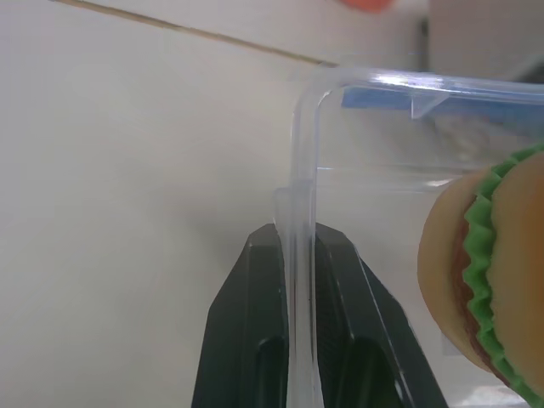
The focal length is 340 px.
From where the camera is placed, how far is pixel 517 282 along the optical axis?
0.248 feet

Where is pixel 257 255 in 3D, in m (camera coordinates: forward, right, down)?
(0.074, -0.003, 0.011)

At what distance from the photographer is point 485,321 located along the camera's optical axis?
0.087 metres

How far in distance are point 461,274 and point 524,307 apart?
0.021 metres

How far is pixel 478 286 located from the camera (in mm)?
85

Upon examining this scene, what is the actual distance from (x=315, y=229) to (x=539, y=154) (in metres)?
0.061

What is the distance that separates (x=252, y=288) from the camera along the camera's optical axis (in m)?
0.066

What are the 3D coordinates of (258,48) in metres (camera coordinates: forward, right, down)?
(0.250, -0.010, -0.118)

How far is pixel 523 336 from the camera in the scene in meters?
0.077

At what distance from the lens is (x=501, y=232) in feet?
0.271

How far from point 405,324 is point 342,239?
0.080 feet

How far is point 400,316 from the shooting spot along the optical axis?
63 millimetres

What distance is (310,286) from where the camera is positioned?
86 millimetres

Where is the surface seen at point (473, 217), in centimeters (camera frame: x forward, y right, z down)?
(9.0, 5.4, 0.3)

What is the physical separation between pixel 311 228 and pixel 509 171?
55mm

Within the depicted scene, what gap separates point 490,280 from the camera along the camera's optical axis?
0.082 meters
